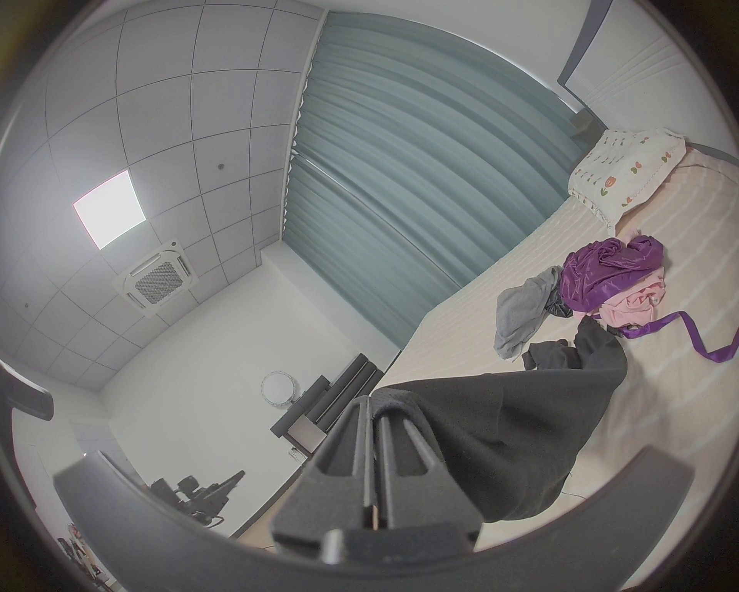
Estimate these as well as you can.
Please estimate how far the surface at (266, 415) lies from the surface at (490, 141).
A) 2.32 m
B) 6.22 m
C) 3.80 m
C
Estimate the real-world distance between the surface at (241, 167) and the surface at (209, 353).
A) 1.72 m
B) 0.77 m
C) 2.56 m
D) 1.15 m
C
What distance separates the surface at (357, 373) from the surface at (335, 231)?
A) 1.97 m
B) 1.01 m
A
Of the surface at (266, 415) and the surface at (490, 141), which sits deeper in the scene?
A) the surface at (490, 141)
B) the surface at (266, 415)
B
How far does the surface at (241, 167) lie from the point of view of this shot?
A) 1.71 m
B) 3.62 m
A
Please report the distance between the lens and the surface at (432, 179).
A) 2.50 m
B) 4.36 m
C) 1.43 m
C
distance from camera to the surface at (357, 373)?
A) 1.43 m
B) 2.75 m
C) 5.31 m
B
